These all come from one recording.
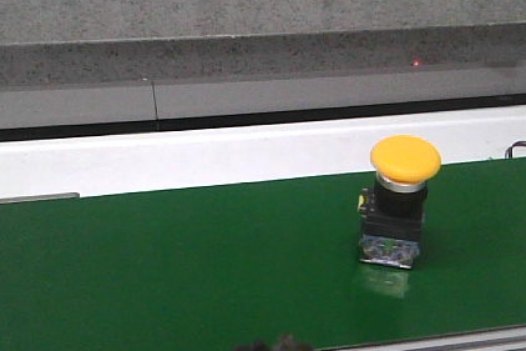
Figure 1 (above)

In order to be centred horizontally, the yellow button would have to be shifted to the left.
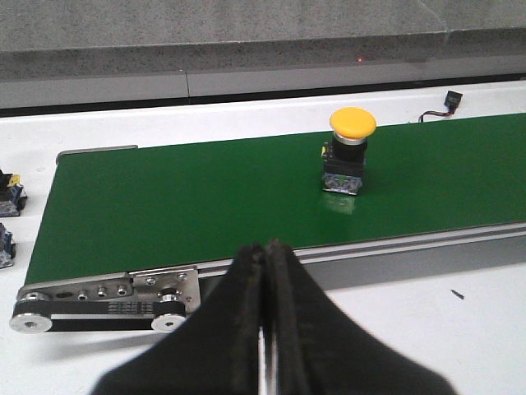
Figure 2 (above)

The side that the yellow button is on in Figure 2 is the right.
